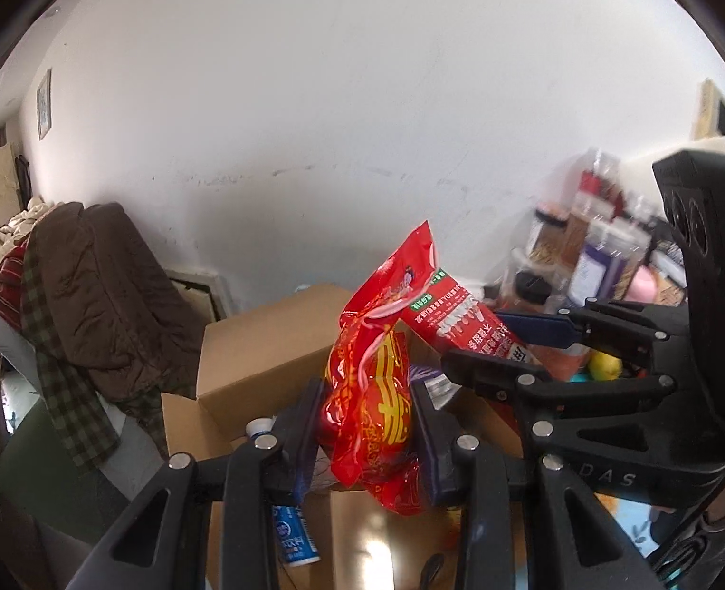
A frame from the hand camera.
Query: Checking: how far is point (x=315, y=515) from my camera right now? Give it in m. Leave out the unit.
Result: 0.201
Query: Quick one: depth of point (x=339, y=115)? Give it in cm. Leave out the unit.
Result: 41.7
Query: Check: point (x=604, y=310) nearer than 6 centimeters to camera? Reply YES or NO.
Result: NO
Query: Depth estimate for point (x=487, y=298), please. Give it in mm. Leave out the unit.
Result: 435
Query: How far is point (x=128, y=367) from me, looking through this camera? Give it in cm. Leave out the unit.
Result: 46.7
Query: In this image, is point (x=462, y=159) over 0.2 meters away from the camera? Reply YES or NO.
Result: YES
